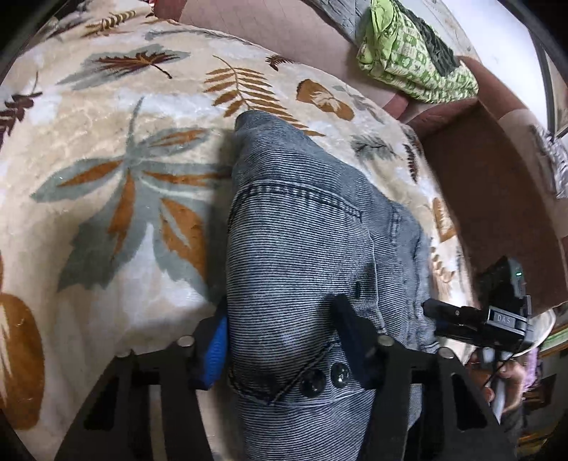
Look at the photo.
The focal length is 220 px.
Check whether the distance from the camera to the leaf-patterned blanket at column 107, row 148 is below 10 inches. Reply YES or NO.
YES
